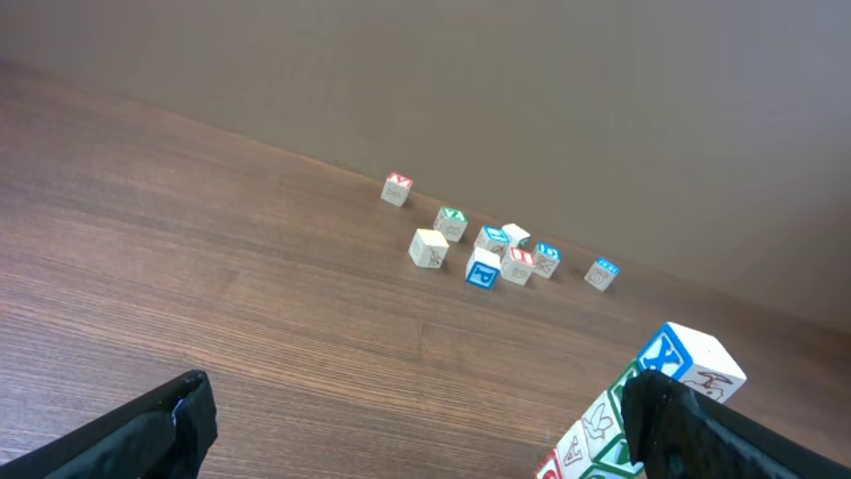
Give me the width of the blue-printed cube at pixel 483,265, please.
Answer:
3.5 cm
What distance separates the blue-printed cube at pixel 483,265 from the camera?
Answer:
46.9 cm
